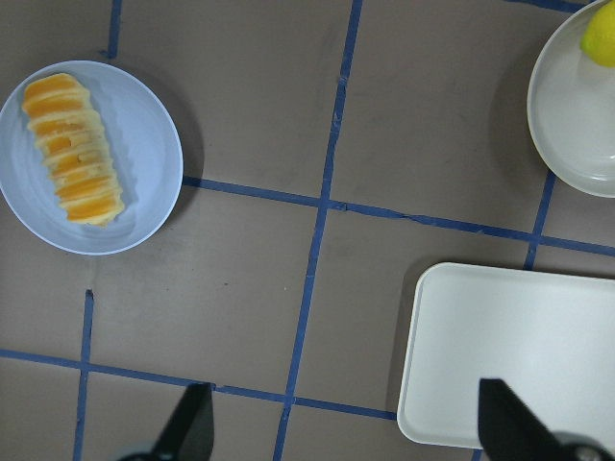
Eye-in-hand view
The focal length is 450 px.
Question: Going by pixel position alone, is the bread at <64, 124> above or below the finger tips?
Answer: The bread at <64, 124> appears above the finger tips in the picture.

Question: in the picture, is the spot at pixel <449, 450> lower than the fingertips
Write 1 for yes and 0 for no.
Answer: 1.

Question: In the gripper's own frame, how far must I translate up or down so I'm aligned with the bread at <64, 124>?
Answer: Shift 5.1 in up.

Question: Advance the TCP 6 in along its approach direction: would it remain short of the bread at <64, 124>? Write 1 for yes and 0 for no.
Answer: 1

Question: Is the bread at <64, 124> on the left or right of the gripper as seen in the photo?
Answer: Going by the photo, left.

